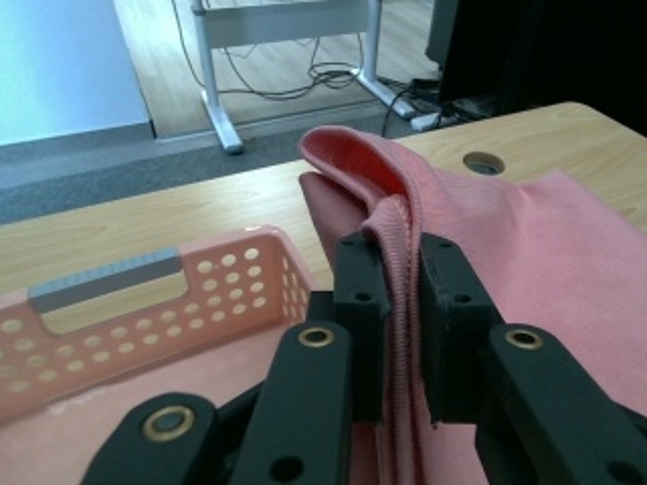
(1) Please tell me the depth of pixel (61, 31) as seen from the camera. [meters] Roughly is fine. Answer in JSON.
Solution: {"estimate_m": 1.4}
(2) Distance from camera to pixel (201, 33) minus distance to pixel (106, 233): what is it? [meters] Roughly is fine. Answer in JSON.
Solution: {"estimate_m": 1.2}
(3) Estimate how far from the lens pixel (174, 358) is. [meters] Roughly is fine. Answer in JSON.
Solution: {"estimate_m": 0.3}
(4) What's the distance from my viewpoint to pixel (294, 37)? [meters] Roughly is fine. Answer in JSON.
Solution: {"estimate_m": 1.8}
